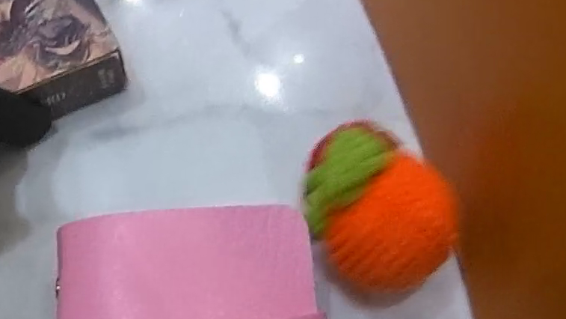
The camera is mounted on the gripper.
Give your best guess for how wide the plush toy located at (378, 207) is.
48 millimetres
